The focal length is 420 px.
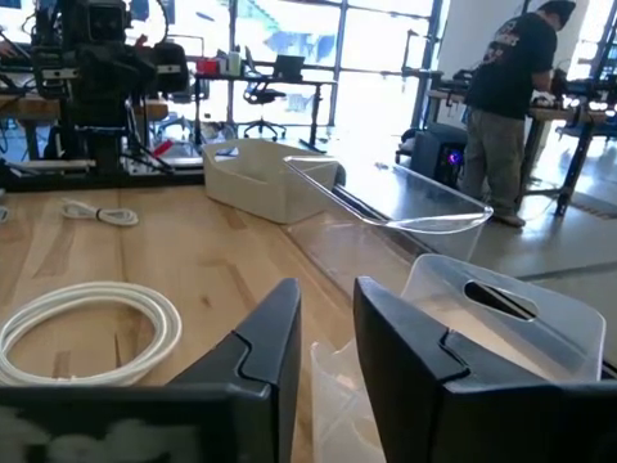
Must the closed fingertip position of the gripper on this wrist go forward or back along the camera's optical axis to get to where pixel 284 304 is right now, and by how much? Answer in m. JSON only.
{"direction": "back", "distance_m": 0.019}

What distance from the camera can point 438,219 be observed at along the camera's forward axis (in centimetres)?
38.9

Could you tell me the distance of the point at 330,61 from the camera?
15.013 feet

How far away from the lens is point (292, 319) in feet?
0.27

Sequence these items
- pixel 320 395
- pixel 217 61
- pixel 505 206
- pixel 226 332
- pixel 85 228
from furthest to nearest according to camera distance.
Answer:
pixel 217 61 → pixel 505 206 → pixel 85 228 → pixel 226 332 → pixel 320 395

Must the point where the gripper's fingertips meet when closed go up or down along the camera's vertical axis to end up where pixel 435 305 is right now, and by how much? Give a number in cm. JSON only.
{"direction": "down", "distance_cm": 4.6}

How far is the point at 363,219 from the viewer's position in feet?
1.34

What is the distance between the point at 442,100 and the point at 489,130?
1062 mm

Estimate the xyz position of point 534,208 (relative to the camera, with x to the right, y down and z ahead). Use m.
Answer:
(1.836, -0.183, 3.455)

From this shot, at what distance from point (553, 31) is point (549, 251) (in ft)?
4.46

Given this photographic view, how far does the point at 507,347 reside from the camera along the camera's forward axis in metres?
0.35

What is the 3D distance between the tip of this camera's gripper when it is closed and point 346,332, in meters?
0.29

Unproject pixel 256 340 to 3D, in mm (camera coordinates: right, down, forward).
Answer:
(-9, 19, 73)

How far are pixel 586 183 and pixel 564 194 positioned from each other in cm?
115.1

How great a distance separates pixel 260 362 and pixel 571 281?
2.79 meters

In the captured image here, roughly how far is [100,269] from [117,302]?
2.86 inches

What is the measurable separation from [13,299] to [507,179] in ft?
10.22

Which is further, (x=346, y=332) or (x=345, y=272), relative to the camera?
(x=345, y=272)

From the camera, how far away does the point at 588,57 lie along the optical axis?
4.06 meters

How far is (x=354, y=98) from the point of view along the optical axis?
480.9 centimetres

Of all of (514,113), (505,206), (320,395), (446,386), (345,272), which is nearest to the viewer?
(446,386)

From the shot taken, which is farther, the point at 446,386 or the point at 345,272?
the point at 345,272

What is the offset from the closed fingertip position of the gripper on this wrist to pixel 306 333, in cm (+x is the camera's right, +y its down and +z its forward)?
(-0.9, 7.4, 27.0)

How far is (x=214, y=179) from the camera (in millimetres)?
643

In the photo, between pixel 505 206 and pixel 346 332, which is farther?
pixel 505 206

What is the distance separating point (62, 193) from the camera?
24.72 inches

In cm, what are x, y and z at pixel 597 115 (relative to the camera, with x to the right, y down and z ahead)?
(217.4, -87.7, 319.2)
